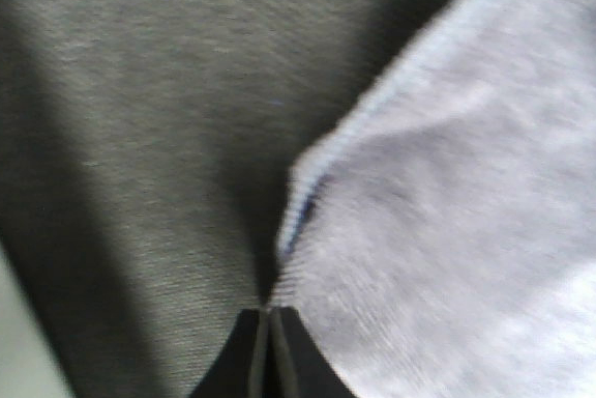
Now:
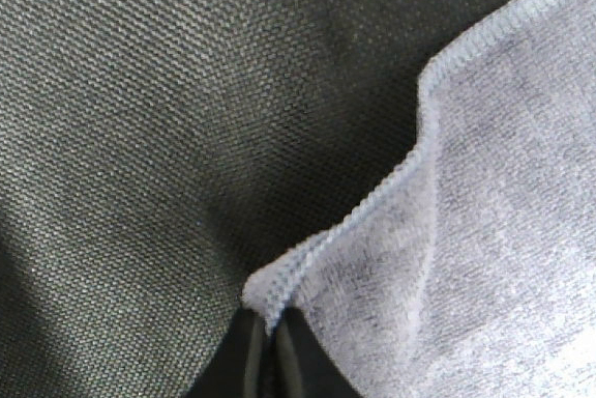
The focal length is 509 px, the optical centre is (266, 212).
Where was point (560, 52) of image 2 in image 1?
out of view
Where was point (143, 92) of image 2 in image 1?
out of view
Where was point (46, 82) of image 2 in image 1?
out of view
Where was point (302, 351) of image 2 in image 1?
on the gripper
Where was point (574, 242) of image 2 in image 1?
out of view
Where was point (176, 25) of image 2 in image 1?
out of view
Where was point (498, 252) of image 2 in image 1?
out of view
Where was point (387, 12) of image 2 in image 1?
out of view
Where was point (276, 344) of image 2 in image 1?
on the gripper
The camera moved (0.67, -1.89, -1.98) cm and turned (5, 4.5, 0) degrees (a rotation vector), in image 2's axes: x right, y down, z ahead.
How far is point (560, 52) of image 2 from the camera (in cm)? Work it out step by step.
In image 1: out of view, so can't triangulate
Estimated depth ≈ 12.9 cm
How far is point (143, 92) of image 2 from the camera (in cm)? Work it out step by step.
In image 1: out of view, so can't triangulate
Estimated depth ≈ 13.9 cm
